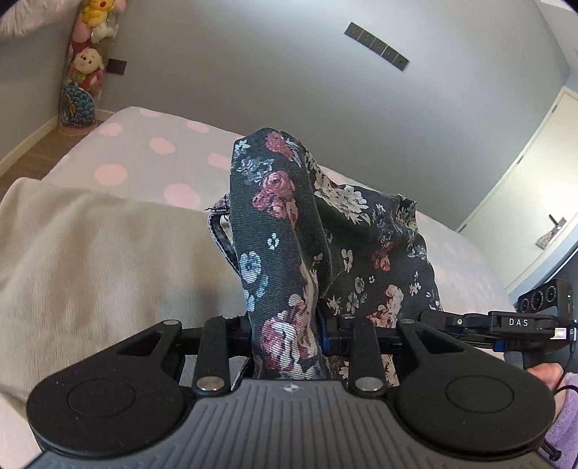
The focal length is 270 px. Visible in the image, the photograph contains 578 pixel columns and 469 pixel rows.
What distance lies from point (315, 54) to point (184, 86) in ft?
2.430

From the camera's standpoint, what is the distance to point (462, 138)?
1.568m

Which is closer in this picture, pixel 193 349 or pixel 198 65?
pixel 193 349

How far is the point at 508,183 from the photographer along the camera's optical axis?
1766mm

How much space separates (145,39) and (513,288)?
3064 mm

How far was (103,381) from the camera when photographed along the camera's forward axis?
0.052 meters

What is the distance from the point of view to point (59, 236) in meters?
0.199

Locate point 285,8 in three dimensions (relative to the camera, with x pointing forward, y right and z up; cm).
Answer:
(100.0, -2.1, 118.8)

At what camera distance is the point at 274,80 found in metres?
1.279

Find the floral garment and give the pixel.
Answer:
(281, 231)

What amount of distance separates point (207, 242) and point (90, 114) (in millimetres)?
1460

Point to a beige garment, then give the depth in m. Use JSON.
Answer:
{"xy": [101, 260], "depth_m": 0.213}

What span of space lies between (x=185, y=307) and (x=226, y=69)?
1.408 m

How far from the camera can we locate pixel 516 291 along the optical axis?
1571mm

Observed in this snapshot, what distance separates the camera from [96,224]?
24.0 centimetres

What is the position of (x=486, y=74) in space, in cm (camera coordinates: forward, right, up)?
(121.5, 136.7, 115.1)

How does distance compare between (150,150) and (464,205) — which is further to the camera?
(464,205)

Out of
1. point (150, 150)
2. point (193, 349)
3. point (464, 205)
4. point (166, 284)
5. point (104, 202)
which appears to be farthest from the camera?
point (464, 205)

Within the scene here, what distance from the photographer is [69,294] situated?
6.56 inches
